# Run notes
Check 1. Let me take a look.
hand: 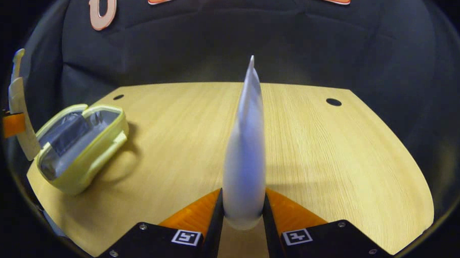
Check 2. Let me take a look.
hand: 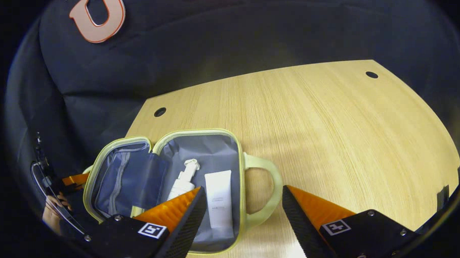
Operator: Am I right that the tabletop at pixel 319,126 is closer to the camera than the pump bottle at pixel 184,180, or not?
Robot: Nope
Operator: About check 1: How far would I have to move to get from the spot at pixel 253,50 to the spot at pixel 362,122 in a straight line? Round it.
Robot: 43 cm
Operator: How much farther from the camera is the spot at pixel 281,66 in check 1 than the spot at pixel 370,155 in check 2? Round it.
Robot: 24 cm
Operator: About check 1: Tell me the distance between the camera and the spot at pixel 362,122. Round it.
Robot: 34 cm
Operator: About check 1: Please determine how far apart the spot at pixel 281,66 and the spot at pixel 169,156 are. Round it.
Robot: 48 cm
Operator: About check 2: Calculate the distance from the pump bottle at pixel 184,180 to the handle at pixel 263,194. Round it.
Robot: 16 cm
